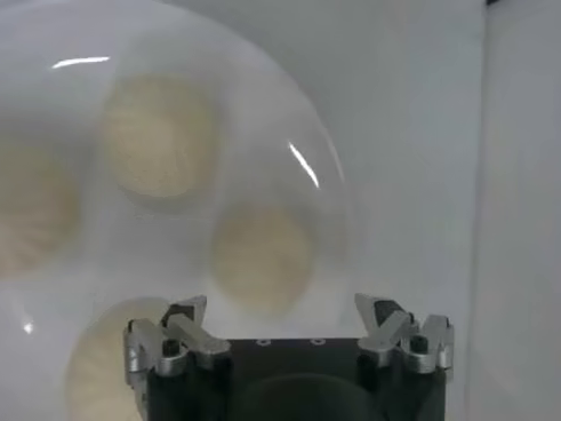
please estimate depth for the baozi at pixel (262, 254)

30.0 centimetres.

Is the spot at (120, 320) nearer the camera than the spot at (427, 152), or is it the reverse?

The spot at (120, 320).

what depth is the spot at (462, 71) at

39.9 centimetres.

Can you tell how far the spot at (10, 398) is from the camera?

22.4 centimetres.

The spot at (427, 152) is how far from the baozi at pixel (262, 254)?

20.1 centimetres.

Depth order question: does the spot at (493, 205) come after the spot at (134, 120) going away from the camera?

Yes.

